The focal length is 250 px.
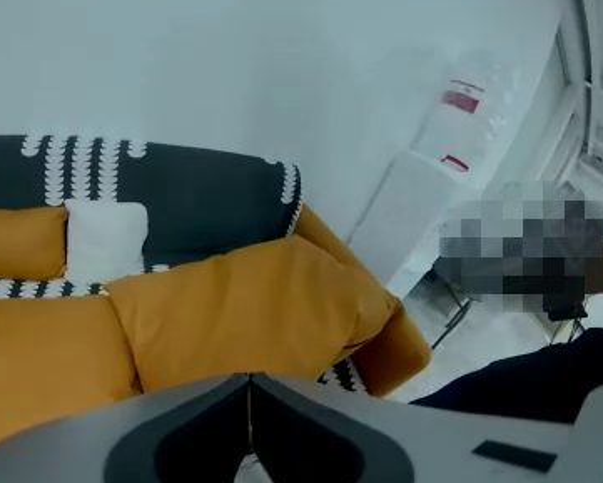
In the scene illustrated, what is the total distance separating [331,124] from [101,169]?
72.0 cm

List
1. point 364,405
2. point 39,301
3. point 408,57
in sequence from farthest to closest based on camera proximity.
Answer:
1. point 408,57
2. point 39,301
3. point 364,405

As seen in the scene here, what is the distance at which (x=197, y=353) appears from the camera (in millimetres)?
319

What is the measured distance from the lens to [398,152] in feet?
3.53

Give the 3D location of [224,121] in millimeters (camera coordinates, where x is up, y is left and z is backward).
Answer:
(344, 205, -650)

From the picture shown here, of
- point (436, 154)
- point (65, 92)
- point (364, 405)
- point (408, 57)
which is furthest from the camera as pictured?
point (436, 154)

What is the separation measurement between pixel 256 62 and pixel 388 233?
813 millimetres

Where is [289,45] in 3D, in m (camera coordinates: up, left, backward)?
(0.542, 0.009, -0.606)

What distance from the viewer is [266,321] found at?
391mm

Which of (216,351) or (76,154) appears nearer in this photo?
(216,351)

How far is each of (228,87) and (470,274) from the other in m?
1.40

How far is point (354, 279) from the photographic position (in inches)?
20.53

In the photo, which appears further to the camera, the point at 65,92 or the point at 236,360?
the point at 65,92

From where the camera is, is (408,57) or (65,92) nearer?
(65,92)

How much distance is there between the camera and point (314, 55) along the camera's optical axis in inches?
25.91

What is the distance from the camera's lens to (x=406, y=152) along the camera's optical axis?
3.264 ft

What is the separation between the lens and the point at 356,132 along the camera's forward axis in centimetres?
90.5

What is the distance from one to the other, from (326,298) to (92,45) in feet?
2.46

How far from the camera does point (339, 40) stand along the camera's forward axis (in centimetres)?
66.1

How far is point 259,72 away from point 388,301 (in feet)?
2.16

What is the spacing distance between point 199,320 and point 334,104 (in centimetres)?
77.0

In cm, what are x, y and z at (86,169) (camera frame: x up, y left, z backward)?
(18.2, 50.5, -45.4)

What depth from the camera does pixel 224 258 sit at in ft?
1.74
